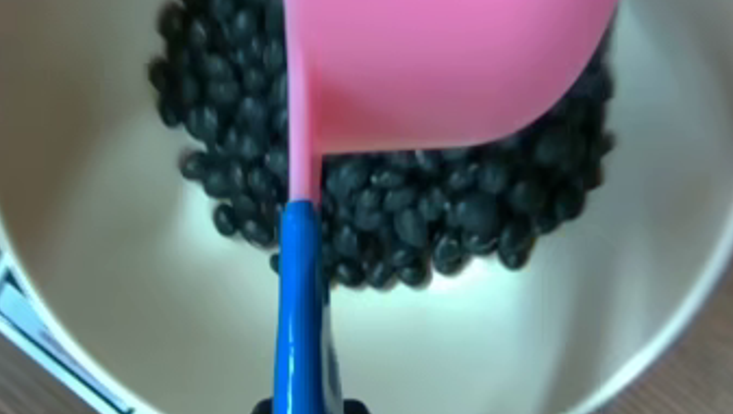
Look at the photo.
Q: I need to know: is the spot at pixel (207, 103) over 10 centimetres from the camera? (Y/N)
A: Y
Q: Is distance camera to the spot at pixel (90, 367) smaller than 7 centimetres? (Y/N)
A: N
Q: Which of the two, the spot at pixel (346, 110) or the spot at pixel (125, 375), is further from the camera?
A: spot at pixel (125, 375)
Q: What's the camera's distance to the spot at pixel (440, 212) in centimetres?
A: 19.2
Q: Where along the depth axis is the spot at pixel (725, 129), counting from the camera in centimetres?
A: 14.5
